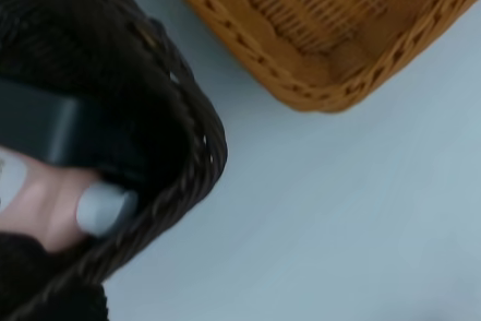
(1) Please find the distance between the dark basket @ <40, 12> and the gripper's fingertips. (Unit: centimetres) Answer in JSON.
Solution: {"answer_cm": 32}
